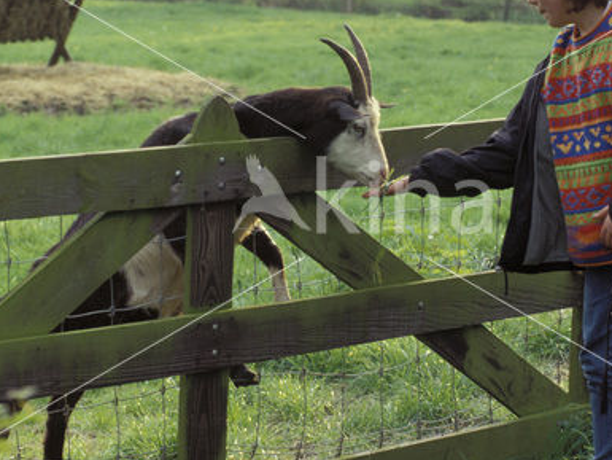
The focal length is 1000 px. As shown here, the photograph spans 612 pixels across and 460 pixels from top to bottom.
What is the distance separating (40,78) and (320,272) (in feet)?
31.1

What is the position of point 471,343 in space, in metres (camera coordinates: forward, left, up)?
(4.17, -0.69, -0.47)

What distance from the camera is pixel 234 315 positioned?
3714 millimetres

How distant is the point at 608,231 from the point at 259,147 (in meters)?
1.32

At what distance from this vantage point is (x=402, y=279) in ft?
13.3

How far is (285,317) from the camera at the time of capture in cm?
383

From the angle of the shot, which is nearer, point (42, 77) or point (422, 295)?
point (422, 295)

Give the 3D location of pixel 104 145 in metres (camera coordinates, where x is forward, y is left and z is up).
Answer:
(11.41, 2.27, 0.95)

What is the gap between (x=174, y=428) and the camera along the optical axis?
4738 millimetres

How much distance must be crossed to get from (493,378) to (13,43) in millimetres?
16208

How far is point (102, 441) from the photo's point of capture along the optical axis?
4.90m

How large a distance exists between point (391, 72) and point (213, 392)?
43.3 ft

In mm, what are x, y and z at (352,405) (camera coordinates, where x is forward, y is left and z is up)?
(5121, -236, -891)

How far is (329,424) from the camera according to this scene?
4894mm

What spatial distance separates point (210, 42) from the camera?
19.5m

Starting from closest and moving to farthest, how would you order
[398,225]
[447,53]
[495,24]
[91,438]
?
1. [91,438]
2. [398,225]
3. [447,53]
4. [495,24]

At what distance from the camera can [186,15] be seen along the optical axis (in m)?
25.1

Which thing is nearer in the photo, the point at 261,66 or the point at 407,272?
the point at 407,272

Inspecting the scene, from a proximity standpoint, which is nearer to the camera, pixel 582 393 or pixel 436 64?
pixel 582 393

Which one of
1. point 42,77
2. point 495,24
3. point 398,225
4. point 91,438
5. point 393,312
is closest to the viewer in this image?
point 393,312

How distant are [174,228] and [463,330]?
1337mm

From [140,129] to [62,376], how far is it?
8.99 m

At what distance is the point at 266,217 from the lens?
376 cm
